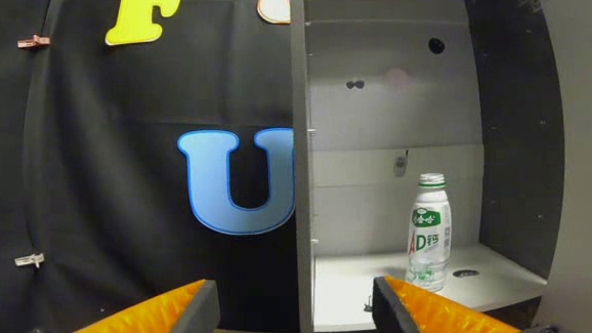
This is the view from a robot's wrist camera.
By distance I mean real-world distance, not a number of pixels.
Can you measure the spot at (281,151) to the spot at (342,315)?
Answer:
Approximately 487 mm.
Who's closer to the camera, the spot at (537,203) or the spot at (97,26)?
Answer:
The spot at (537,203).
Need the closer of the spot at (281,151) and the spot at (342,315) to the camera.
Answer:
The spot at (342,315).
